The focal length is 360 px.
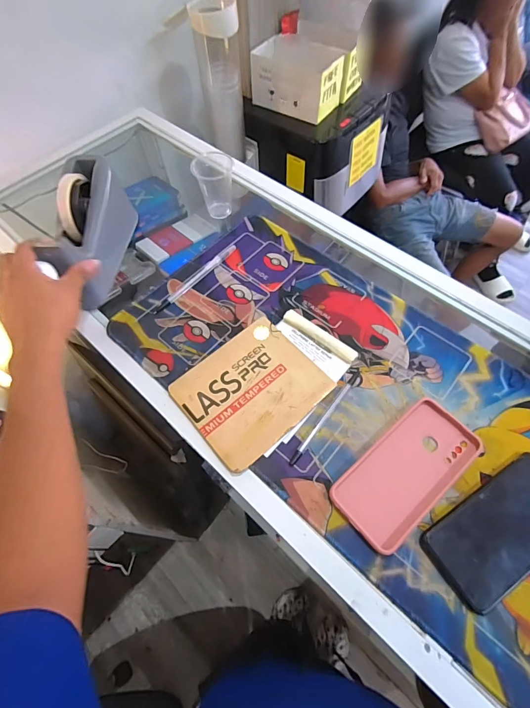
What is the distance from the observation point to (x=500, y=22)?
3.848ft

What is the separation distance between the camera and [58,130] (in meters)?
0.71

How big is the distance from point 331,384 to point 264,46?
74.8 cm

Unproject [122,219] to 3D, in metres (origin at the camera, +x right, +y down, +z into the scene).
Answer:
(-0.214, -0.203, 0.539)

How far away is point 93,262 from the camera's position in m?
0.46

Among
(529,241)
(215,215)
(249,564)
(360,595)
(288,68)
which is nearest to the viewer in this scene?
(360,595)

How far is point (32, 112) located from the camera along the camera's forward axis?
67.1 centimetres

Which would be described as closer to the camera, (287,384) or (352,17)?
(287,384)

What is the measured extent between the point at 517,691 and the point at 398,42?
151.7cm

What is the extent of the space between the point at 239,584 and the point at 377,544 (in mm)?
1088

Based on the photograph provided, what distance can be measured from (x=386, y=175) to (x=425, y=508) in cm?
112.4

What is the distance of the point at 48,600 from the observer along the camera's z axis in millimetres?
293

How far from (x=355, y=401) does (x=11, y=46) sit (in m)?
0.82

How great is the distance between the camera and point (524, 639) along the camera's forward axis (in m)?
0.31

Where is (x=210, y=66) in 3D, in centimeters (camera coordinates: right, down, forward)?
(-10.1, -53.4, 66.5)

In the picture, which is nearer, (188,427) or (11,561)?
(11,561)

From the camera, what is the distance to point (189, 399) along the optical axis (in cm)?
42.6

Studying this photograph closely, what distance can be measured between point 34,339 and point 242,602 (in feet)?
3.90

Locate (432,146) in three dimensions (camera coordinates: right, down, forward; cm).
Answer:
(71.2, -88.3, 152.3)

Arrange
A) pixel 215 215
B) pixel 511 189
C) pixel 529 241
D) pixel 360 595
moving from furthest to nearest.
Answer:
pixel 529 241 > pixel 511 189 > pixel 215 215 > pixel 360 595

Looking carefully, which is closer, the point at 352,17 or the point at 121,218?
the point at 121,218

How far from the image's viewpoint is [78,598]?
318 millimetres

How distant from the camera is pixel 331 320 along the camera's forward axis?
18.71 inches
